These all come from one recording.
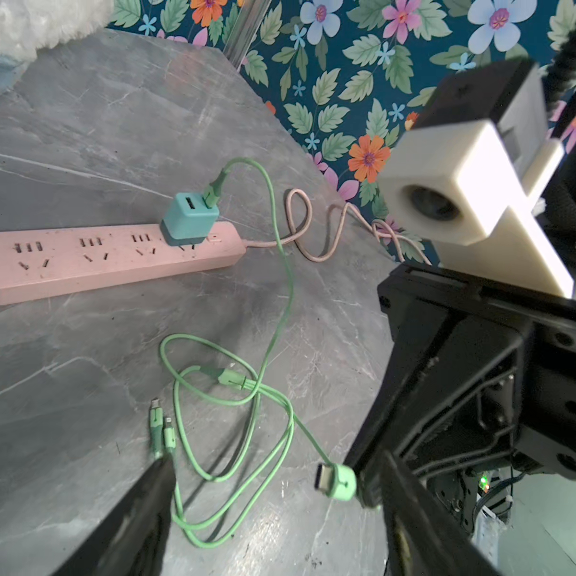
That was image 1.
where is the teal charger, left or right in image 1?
left

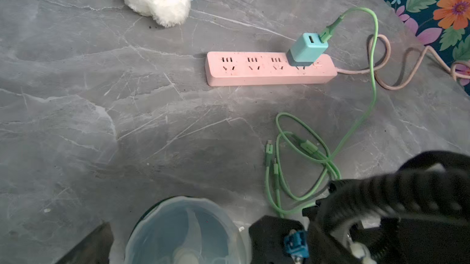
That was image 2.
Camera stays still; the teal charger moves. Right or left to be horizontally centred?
left

